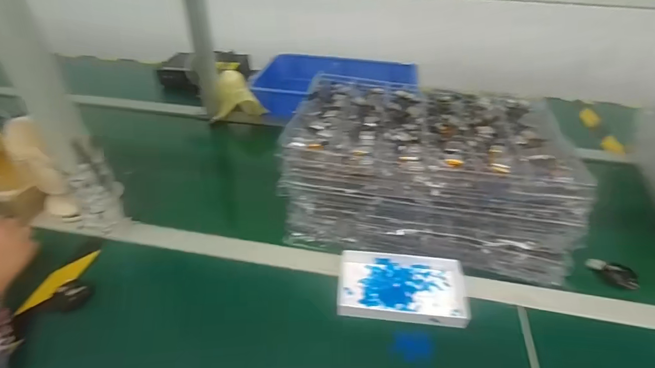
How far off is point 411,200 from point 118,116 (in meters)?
0.627

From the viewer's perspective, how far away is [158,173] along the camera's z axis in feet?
2.964

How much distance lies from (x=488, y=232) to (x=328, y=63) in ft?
2.711

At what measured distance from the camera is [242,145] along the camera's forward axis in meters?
1.077

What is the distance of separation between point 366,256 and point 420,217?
0.104 meters

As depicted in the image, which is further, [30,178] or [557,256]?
[30,178]

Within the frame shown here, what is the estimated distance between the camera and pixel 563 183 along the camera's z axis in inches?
20.38

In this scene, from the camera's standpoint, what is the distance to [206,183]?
3.368 feet

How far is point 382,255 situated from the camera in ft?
1.934

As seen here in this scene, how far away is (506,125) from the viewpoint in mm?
661

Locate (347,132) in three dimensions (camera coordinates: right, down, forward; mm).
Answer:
(34, -85, 619)

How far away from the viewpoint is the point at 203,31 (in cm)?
85.5

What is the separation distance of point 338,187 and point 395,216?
0.334 feet

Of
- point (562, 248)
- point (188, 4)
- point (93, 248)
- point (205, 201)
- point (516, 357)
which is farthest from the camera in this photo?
point (205, 201)

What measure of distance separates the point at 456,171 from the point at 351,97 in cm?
27.3

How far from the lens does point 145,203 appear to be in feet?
2.891

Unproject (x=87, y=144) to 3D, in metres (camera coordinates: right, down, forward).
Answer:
(-0.346, -0.056, 0.535)

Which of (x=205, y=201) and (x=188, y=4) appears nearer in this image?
(x=188, y=4)

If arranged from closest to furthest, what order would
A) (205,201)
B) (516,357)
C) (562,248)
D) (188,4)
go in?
(516,357), (562,248), (188,4), (205,201)

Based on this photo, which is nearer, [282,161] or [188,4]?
[282,161]

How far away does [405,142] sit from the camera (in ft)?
1.941

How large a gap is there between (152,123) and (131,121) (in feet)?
0.185

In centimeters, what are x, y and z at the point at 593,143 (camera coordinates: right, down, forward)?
(71.1, -10.9, 99.1)
